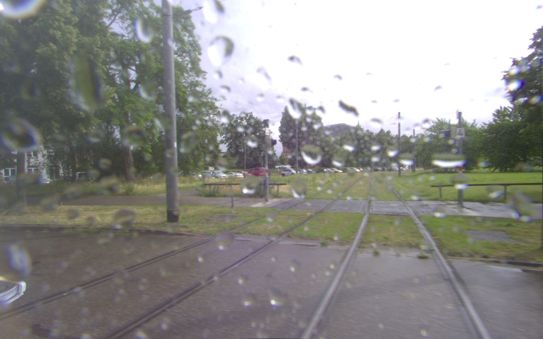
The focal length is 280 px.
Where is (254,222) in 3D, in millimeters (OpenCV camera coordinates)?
(-517, 1344, 8178)

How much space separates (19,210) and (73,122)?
12.1 ft

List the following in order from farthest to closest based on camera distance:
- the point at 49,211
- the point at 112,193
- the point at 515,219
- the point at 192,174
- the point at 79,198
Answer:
the point at 192,174, the point at 112,193, the point at 79,198, the point at 49,211, the point at 515,219

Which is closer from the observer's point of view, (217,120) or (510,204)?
(510,204)

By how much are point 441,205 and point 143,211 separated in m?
11.5

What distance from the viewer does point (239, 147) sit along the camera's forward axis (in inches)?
3042

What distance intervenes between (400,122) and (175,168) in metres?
37.7

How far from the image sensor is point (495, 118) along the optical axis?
126ft

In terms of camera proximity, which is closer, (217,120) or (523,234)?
(523,234)

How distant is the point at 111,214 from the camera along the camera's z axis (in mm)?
9666

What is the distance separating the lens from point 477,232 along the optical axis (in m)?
6.56

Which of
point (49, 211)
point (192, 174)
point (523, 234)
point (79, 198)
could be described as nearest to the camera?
point (523, 234)

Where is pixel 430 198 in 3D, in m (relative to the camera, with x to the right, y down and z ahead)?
(7.47, 1.08, 13.03)

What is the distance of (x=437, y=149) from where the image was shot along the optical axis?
141 feet

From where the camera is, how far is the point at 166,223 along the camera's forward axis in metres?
7.60

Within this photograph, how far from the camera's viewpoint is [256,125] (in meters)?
73.3

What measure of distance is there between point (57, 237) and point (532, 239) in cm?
1078

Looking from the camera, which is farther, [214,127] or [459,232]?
[214,127]

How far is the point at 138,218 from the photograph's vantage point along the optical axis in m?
8.55

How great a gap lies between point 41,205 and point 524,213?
18864mm

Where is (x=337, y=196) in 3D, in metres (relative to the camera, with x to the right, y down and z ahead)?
(3.76, 1.19, 15.85)

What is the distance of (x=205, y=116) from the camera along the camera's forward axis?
92.9 ft

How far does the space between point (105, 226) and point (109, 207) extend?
4725 millimetres
